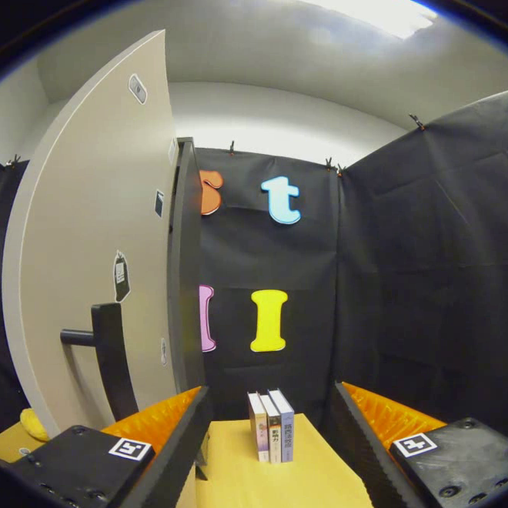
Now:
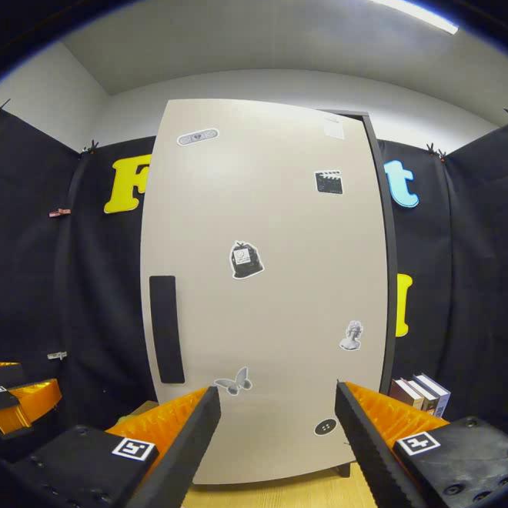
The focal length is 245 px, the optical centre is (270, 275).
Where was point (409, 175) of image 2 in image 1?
[294, 192]
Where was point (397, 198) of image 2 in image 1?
[274, 214]
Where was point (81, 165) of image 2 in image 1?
[3, 179]
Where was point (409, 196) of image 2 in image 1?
[289, 213]
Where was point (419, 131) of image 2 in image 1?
[321, 144]
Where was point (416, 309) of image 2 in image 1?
[294, 324]
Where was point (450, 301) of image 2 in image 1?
[334, 316]
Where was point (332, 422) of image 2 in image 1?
hidden
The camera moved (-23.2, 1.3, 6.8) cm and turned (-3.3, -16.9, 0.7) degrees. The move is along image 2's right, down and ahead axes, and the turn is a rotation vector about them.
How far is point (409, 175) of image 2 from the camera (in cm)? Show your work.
Same point in image 1: (294, 192)
Lens distortion: too large to triangulate
Estimated depth ≈ 96.4 cm
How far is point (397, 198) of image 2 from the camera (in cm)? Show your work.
Same point in image 1: (274, 214)
Lens distortion: too large to triangulate
Estimated depth ≈ 94.7 cm
